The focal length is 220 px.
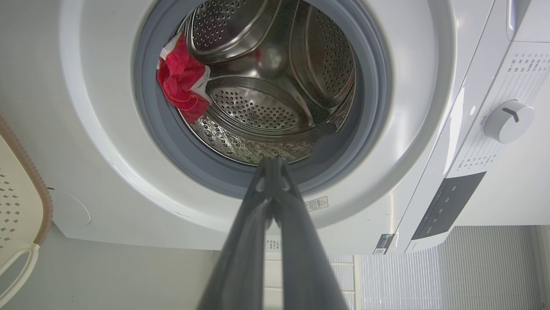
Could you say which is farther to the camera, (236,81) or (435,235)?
(236,81)

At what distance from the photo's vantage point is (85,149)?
34.1 cm

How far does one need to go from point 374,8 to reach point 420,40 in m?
0.068

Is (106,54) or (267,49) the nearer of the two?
(106,54)

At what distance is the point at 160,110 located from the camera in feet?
1.089

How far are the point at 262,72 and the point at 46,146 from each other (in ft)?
1.667

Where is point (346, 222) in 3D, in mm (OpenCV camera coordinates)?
(130, 124, 403)

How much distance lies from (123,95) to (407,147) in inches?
16.57

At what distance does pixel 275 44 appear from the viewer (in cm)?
60.3

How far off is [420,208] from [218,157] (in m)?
0.379

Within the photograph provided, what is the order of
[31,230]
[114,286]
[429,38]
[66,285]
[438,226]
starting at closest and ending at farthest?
[429,38] → [31,230] → [438,226] → [66,285] → [114,286]

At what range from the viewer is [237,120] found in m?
0.728

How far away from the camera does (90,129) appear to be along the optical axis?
32.3 cm

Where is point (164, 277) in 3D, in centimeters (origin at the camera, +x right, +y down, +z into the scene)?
(-47.6, 52.8, 95.3)

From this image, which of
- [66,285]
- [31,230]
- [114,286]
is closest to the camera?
[31,230]

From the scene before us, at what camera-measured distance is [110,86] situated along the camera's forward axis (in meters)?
0.303

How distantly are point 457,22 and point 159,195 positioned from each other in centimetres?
49.6

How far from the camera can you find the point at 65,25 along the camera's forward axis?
0.814 ft

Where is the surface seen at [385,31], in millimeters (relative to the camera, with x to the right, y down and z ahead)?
(129, -145, 251)

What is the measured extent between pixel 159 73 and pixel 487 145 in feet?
1.647

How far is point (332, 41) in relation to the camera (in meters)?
0.588

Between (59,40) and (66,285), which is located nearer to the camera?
(59,40)

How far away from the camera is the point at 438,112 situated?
286 millimetres
